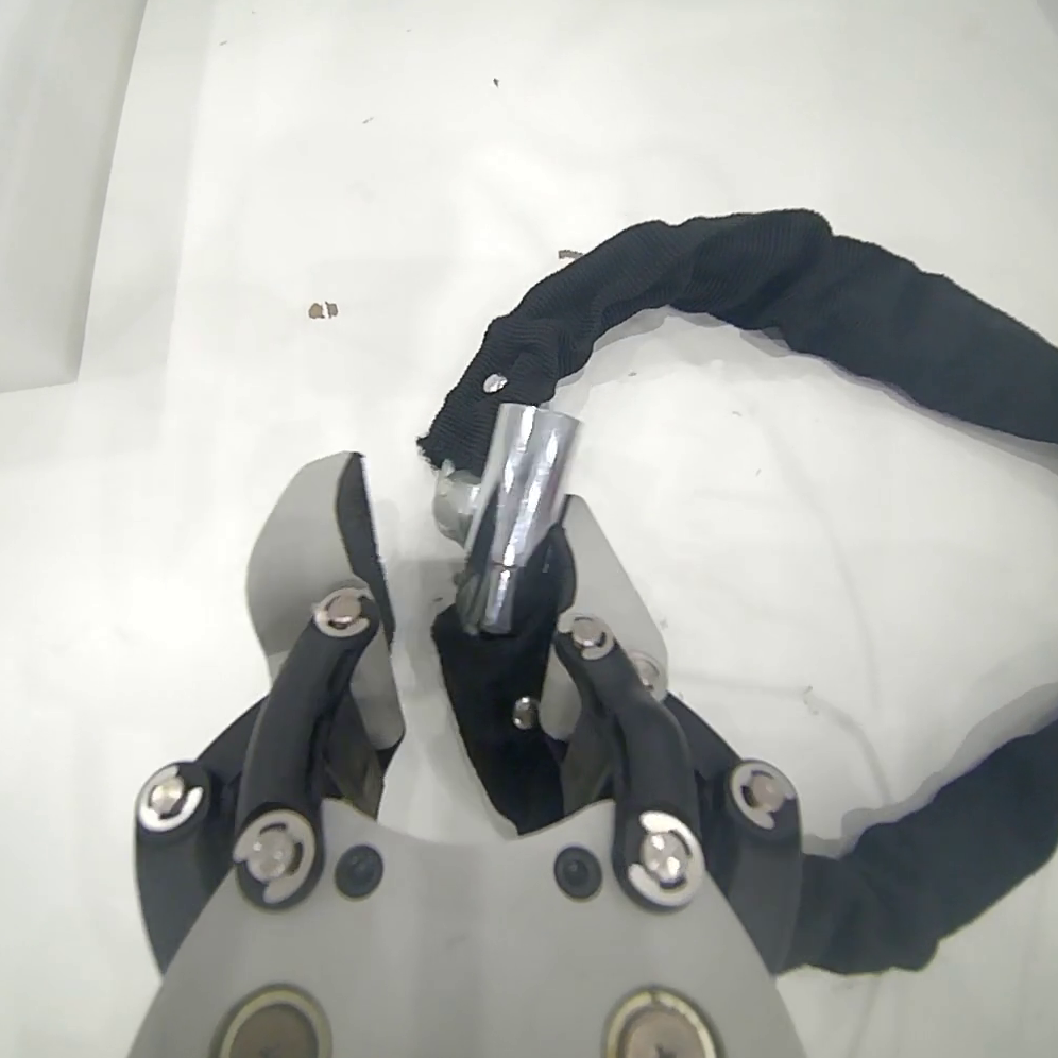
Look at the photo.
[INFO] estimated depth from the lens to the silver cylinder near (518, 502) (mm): 107
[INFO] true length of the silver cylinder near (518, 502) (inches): 2
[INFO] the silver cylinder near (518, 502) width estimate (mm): 16
